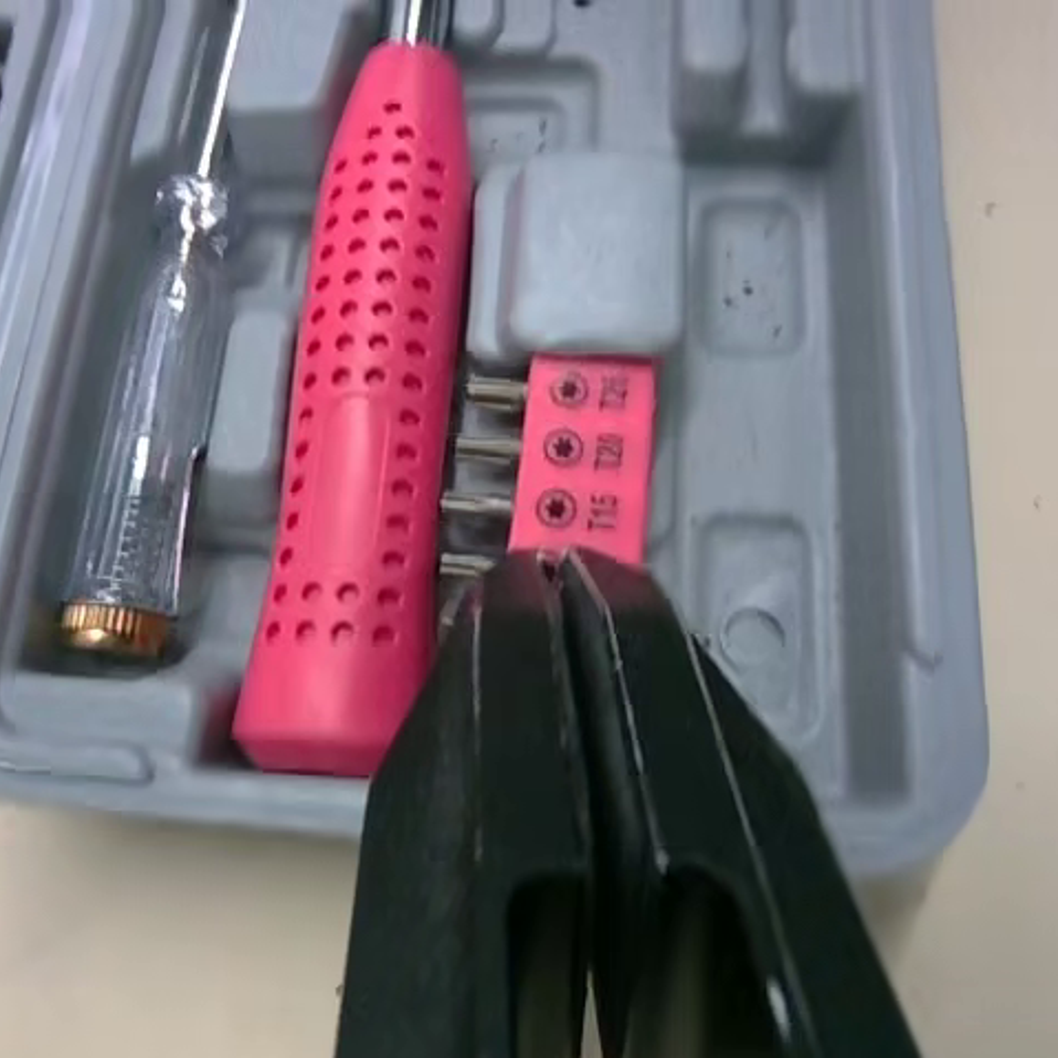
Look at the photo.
Prompt: will need to grip the pink handle at <345, 637>, how wide is it
Reply in plain English.
Response: I'd put it at 2.1 centimeters.

